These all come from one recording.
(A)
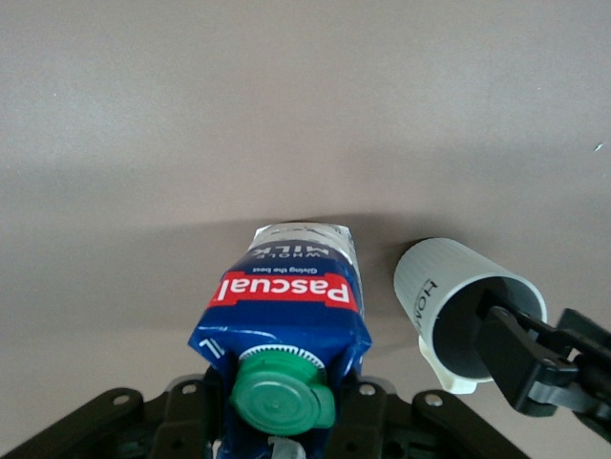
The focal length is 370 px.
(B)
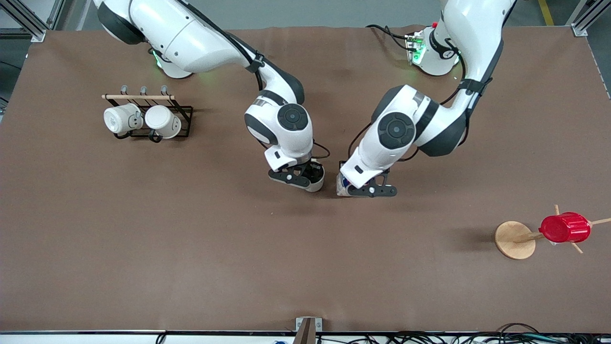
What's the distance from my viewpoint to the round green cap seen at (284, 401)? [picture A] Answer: about 4.7 inches
